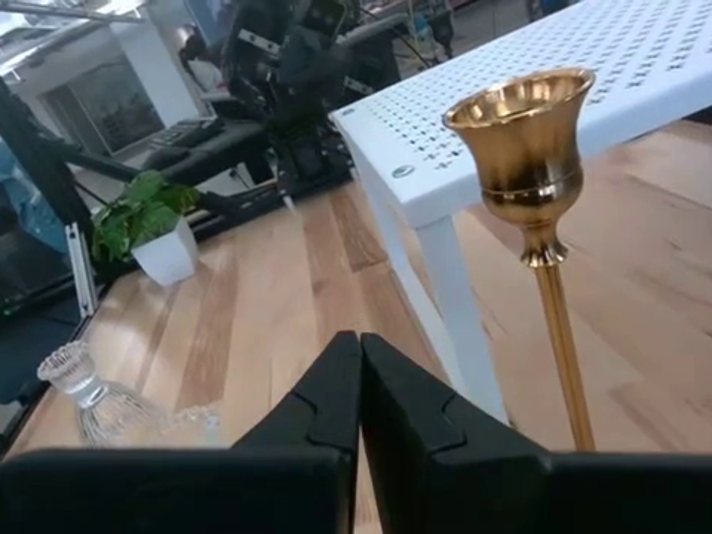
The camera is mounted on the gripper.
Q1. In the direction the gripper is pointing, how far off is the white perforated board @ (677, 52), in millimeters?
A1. about 124 millimeters

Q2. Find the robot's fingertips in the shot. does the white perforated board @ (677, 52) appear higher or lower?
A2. higher

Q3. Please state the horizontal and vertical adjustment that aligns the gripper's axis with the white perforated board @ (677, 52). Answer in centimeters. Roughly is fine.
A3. right by 14 centimeters, up by 7 centimeters

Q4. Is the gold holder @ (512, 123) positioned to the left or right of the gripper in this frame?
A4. right

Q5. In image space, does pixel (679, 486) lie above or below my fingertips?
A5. below

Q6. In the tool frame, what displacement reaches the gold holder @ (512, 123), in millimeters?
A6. right by 34 millimeters, up by 48 millimeters, forward by 19 millimeters

